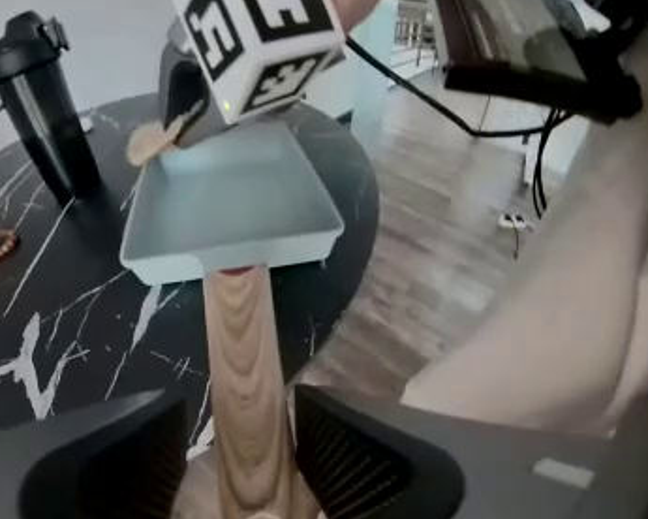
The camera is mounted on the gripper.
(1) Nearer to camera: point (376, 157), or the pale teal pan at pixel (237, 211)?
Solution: The pale teal pan at pixel (237, 211)
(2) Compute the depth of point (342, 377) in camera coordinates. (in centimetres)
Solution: 87.9 centimetres
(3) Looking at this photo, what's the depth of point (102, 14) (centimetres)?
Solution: 49.0 centimetres
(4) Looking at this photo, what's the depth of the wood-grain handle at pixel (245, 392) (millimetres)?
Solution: 94 millimetres
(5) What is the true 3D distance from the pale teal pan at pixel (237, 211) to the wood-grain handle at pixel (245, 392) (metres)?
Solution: 0.191 metres
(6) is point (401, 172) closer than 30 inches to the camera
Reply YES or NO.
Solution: NO
